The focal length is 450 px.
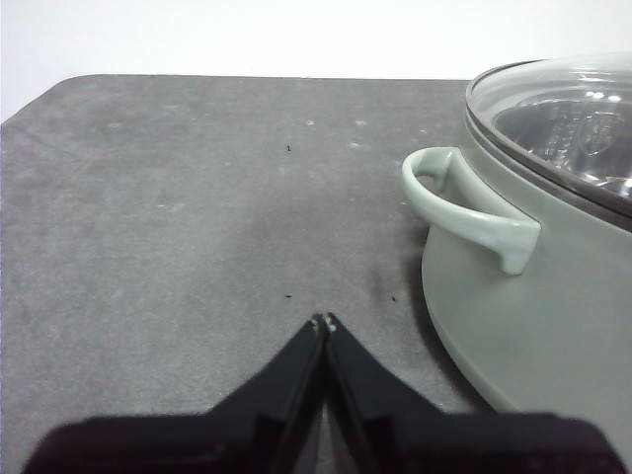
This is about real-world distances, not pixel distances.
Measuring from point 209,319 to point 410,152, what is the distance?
1.046ft

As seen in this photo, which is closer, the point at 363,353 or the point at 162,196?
the point at 363,353

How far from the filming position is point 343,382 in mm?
89

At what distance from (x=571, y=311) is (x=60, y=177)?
448mm

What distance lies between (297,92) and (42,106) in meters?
0.346

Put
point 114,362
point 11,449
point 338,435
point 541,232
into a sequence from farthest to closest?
point 114,362 → point 11,449 → point 541,232 → point 338,435

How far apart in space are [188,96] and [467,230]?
571mm

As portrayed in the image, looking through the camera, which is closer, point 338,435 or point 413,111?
point 338,435

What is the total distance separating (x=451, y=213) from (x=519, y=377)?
0.083m

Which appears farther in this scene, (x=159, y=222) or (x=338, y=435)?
(x=159, y=222)

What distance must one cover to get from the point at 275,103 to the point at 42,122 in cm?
29.0

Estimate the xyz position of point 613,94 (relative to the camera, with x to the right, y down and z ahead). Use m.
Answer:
(0.192, -0.095, 0.298)

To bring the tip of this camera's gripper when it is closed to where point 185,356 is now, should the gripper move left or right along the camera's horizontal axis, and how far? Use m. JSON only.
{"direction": "left", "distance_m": 0.082}

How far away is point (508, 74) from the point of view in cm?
27.5

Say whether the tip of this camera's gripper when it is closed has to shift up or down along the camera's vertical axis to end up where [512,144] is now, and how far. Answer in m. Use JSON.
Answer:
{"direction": "up", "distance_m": 0.064}

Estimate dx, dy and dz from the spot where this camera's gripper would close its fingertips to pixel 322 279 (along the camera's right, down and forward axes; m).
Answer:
(-0.001, 0.004, 0.196)

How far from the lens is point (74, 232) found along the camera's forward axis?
0.364 m

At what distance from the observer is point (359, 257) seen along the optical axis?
0.351m

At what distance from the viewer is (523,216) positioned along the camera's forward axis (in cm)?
17.2

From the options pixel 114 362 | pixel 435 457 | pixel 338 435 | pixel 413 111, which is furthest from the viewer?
pixel 413 111

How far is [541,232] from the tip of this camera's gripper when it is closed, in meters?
0.094

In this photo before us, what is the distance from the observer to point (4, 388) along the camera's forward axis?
246mm

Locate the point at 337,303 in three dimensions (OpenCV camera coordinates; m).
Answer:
(0.009, 0.046, 0.309)

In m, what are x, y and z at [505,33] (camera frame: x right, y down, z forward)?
(0.300, -0.338, 0.745)

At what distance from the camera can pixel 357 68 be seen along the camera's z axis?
0.759 m

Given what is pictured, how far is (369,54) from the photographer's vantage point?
747 millimetres

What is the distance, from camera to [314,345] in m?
0.107
